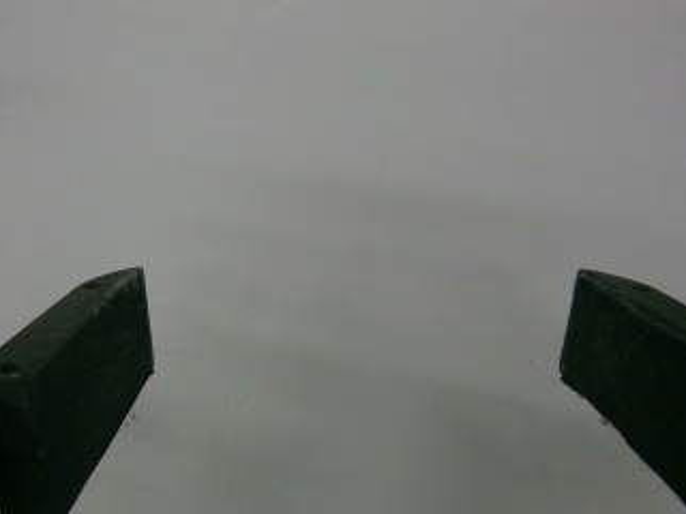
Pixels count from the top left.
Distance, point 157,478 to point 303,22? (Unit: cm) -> Best guess: 21.2 centimeters.
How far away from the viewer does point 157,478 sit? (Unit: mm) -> 109 millimeters, roughly.
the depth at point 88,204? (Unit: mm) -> Its depth is about 159 millimeters.
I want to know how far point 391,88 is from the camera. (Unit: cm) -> Roughly 20.1 centimeters.
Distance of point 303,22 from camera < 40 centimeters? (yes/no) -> yes
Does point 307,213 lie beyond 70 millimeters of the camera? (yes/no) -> yes
